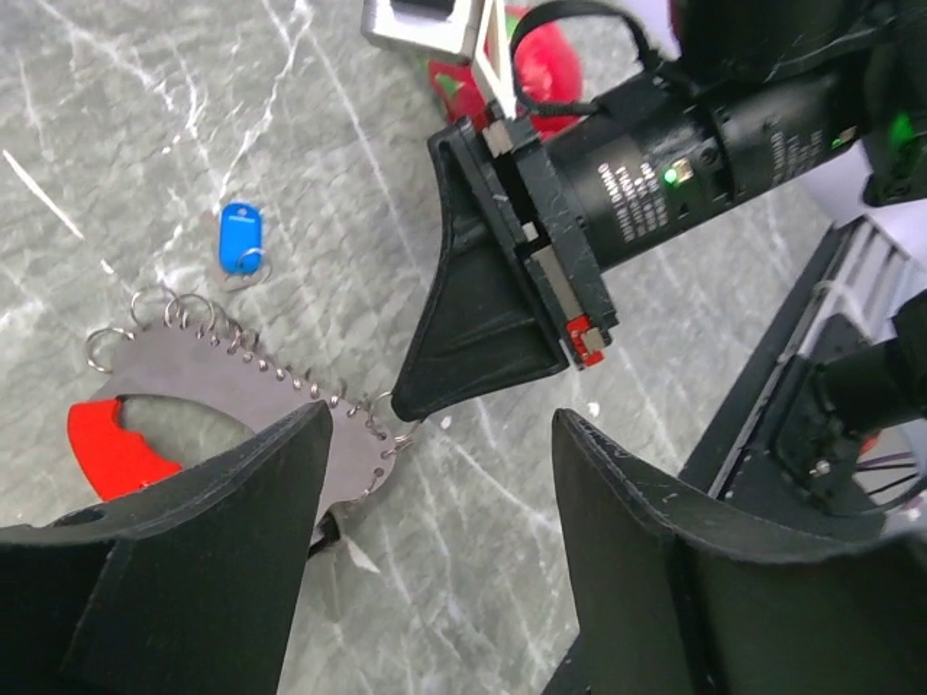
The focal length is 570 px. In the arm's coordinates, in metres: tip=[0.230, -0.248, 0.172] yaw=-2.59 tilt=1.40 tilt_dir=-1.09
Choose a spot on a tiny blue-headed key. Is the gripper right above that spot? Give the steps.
Tiny blue-headed key: at (239, 220)
Going straight down, the gripper lands at: (326, 527)
Offset right in the picture ≈ -0.072 m
Offset up in the picture ≈ 0.161 m
Picture right, in the arm's axes = (cos(yaw), sin(yaw)) = (cos(-2.59), sin(-2.59)) = (-0.852, -0.524)
Picture up, in the arm's axes = (-sin(yaw), cos(yaw)) = (0.524, -0.852)
Move = offset right × picture right + offset up × picture up = -0.072 × (-0.852, -0.524) + 0.161 × (0.524, -0.852) = (0.146, -0.099) m
Target = tip + move = (0.230, -0.248) + (0.146, -0.099) = (0.376, -0.347) m
Distance to move = √(0.146² + (-0.099)²) = 0.176 m
Lined up (within 0.02 m)? 0.176 ≥ 0.02, so no
